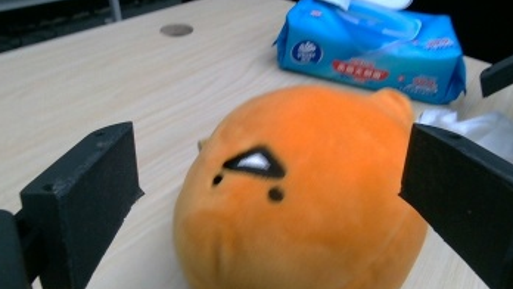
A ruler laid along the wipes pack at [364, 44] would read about 19 centimeters.
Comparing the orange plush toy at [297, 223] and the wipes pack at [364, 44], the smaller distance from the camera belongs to the orange plush toy.
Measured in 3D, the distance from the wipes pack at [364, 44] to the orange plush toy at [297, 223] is 28 centimeters.
